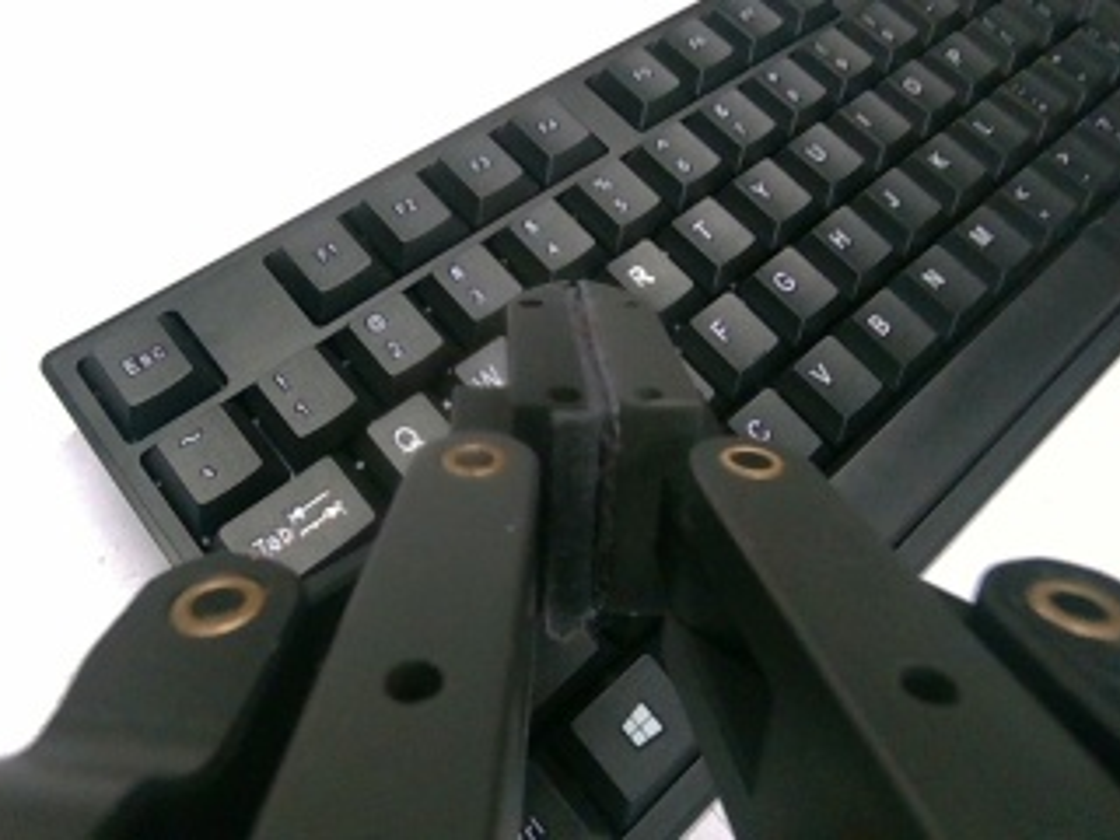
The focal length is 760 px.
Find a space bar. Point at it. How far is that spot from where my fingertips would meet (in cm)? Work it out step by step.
Where the fingertips would meet: pixel (552, 387), depth ≈ 10.8 cm
Space bar: pixel (929, 446), depth ≈ 14.2 cm
Forward = object depth − fingertip depth = 14.2 − 10.8 = 3.4 cm
Right of the fingertips ≈ 7.2 cm
Down from the fingertips ≈ 0.9 cm
Total distance = √(forward² + right² + down²) = √(3.4² + 7.2² + 0.9²) = 8.0 cm
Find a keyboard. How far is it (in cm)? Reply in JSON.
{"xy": [908, 190], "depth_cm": 16.5}
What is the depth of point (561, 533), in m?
0.09
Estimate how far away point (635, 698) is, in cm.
11.6
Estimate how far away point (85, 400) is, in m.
0.13
